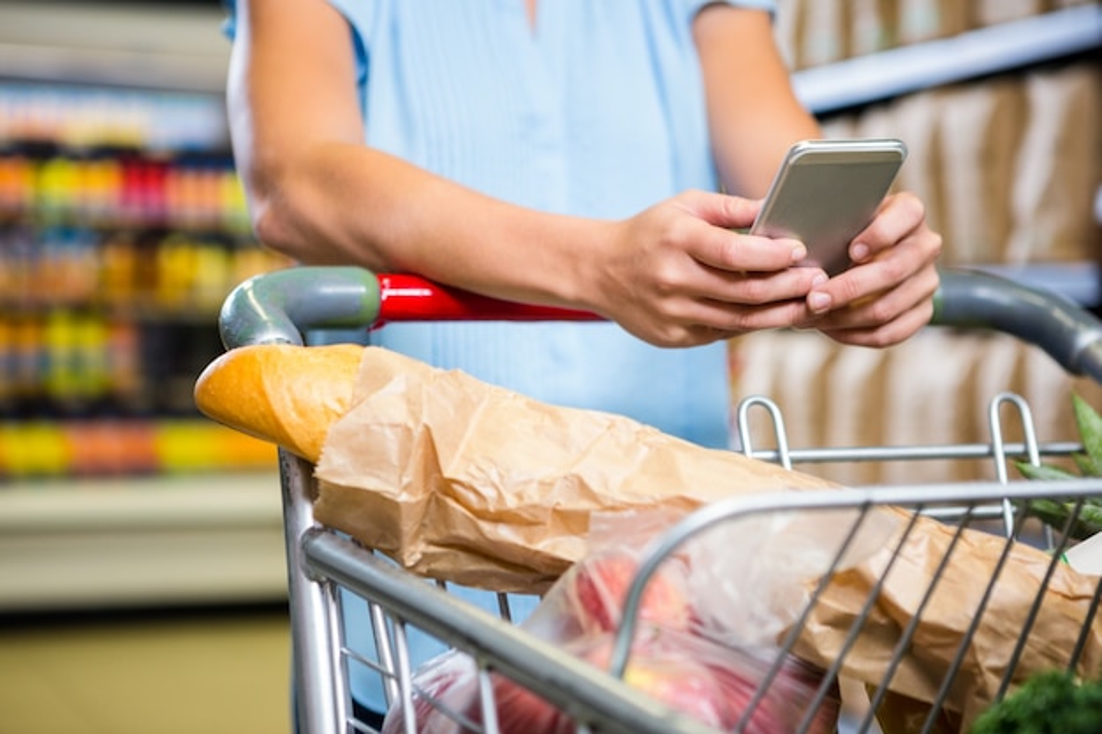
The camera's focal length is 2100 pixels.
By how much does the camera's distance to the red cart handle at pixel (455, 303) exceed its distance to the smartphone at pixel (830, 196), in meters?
Roughly 0.24 m
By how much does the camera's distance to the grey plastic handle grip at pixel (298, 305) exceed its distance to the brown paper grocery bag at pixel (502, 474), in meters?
Roughly 0.21 m
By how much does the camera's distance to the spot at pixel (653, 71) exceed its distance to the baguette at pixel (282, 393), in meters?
Roughly 0.65 m
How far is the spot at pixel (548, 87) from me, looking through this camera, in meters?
Roughly 1.86 m
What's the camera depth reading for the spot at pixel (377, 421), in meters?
Roughly 1.28 m
